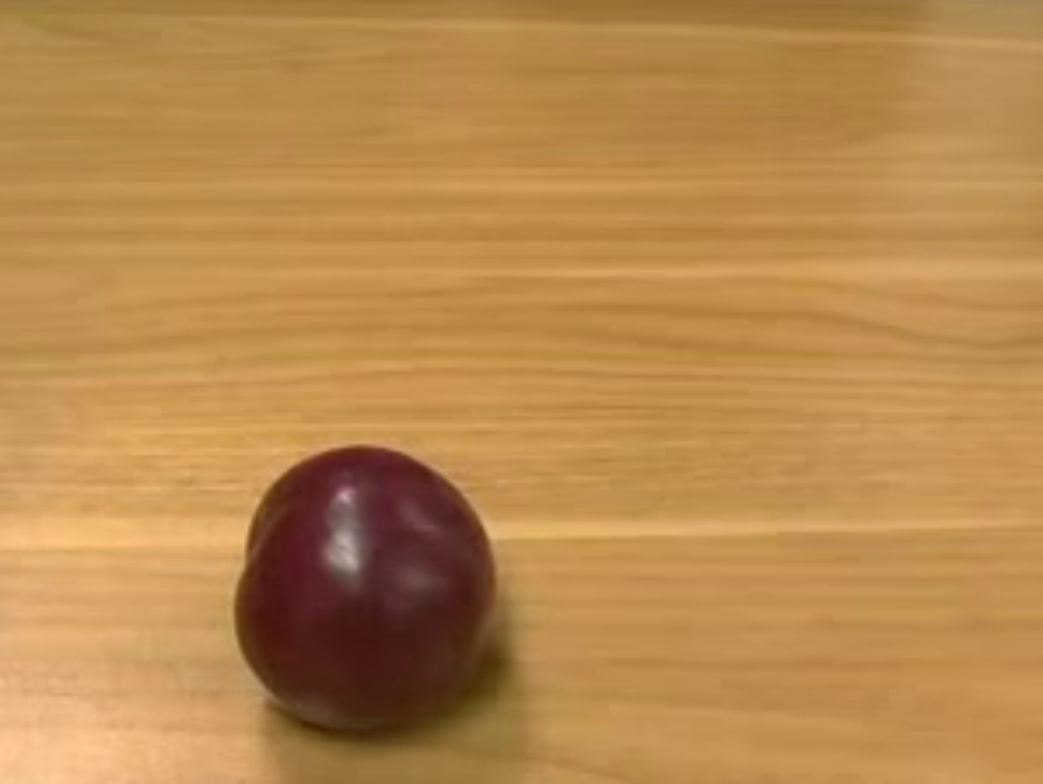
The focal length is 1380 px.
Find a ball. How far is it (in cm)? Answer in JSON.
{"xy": [365, 586], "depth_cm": 25.0}
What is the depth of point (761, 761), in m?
0.27
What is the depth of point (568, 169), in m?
0.47
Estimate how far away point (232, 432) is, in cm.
33.8
